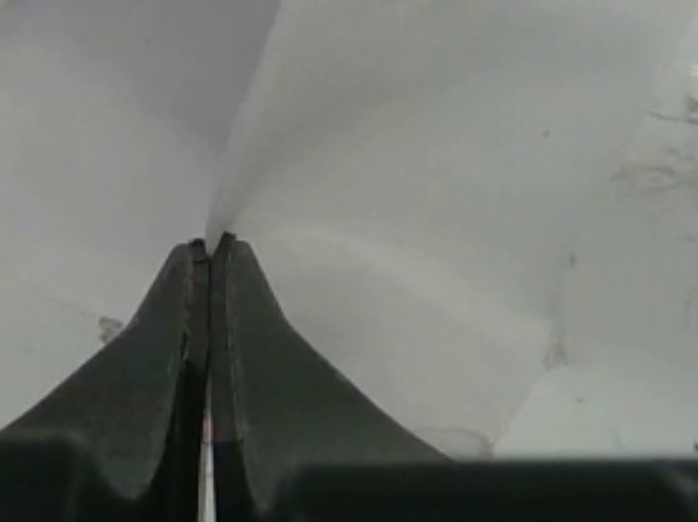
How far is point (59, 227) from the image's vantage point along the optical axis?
0.241m

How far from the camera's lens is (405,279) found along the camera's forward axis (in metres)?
0.226

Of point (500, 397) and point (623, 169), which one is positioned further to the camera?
point (500, 397)

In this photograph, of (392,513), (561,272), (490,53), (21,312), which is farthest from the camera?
(21,312)

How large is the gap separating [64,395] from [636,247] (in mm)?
158

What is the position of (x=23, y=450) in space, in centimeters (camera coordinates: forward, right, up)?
(3.4, -1.1, -0.7)

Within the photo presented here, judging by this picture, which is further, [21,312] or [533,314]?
[21,312]

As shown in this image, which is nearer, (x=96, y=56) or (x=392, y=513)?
(x=392, y=513)

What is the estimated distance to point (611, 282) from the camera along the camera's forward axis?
0.733ft

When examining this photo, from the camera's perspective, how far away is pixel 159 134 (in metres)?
0.225

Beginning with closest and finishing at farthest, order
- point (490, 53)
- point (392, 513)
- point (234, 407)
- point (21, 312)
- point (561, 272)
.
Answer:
point (392, 513) → point (234, 407) → point (490, 53) → point (561, 272) → point (21, 312)

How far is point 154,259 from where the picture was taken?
241 millimetres

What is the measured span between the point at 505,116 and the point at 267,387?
13.1 cm

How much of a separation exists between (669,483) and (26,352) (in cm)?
24.5

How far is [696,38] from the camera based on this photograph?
7.77 inches

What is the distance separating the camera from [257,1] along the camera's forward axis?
8.14 inches

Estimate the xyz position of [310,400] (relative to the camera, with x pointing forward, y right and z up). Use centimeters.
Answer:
(8.8, -0.4, -1.2)

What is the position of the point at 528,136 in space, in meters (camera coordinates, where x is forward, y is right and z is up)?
(0.209, 0.037, 0.026)

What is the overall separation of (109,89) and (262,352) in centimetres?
14.1

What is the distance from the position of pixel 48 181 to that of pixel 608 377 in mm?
139

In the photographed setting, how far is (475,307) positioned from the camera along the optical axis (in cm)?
23.0

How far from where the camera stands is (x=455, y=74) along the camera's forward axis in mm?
202

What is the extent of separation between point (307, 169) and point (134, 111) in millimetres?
46
